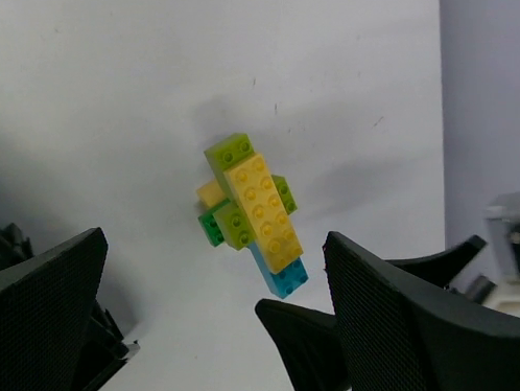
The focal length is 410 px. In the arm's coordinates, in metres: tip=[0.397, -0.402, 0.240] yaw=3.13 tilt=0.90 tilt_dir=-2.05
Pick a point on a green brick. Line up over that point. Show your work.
Green brick: at (232, 221)
Spot straight below the gripper: (96, 182)
Error right in the image ≈ 0.085 m
Error up in the image ≈ -0.025 m
Image right, in the arm's axes = (cos(yaw), sin(yaw)) = (cos(3.13), sin(3.13)) = (-1.000, 0.012)
Image up, in the arm's axes = (-sin(yaw), cos(yaw)) = (-0.012, -1.000)
Move = error right × image right + error up × image up = 0.085 × (-1.000, 0.012) + (-0.025) × (-0.012, -1.000) = (-0.085, 0.026) m
Target = tip + move = (0.397, -0.402) + (-0.085, 0.026) = (0.312, -0.376) m
Distance to move = √((-0.085)² + 0.026²) = 0.089 m
Lined up before moving (within 0.02 m)? 0.089 ≥ 0.02, so no
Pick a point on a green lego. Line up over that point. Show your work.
Green lego: at (206, 221)
Spot straight below the gripper: (96, 182)
Error right in the image ≈ 0.090 m
Error up in the image ≈ -0.036 m
Image right, in the arm's axes = (cos(yaw), sin(yaw)) = (cos(3.13), sin(3.13)) = (-1.000, 0.012)
Image up, in the arm's axes = (-sin(yaw), cos(yaw)) = (-0.012, -1.000)
Move = error right × image right + error up × image up = 0.090 × (-1.000, 0.012) + (-0.036) × (-0.012, -1.000) = (-0.090, 0.037) m
Target = tip + move = (0.397, -0.402) + (-0.090, 0.037) = (0.307, -0.365) m
Distance to move = √((-0.090)² + 0.037²) = 0.097 m
Lined up before moving (within 0.02 m)? 0.097 ≥ 0.02, so no
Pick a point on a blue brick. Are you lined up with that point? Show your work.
Blue brick: at (283, 283)
Spot straight below the gripper: (96, 182)
Error right in the image ≈ 0.131 m
Error up in the image ≈ -0.081 m
Image right, in the arm's axes = (cos(yaw), sin(yaw)) = (cos(3.13), sin(3.13)) = (-1.000, 0.012)
Image up, in the arm's axes = (-sin(yaw), cos(yaw)) = (-0.012, -1.000)
Move = error right × image right + error up × image up = 0.131 × (-1.000, 0.012) + (-0.081) × (-0.012, -1.000) = (-0.130, 0.083) m
Target = tip + move = (0.397, -0.402) + (-0.130, 0.083) = (0.267, -0.319) m
Distance to move = √((-0.130)² + 0.083²) = 0.154 m
Lined up (within 0.02 m)? 0.154 ≥ 0.02, so no
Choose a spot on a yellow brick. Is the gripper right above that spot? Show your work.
Yellow brick: at (250, 182)
Spot straight below the gripper: (96, 182)
Error right in the image ≈ 0.093 m
Error up in the image ≈ 0.005 m
Image right, in the arm's axes = (cos(yaw), sin(yaw)) = (cos(3.13), sin(3.13)) = (-1.000, 0.012)
Image up, in the arm's axes = (-sin(yaw), cos(yaw)) = (-0.012, -1.000)
Move = error right × image right + error up × image up = 0.093 × (-1.000, 0.012) + 0.005 × (-0.012, -1.000) = (-0.093, -0.004) m
Target = tip + move = (0.397, -0.402) + (-0.093, -0.004) = (0.304, -0.406) m
Distance to move = √((-0.093)² + (-0.004)²) = 0.093 m
Lined up (within 0.02 m)? 0.093 ≥ 0.02, so no
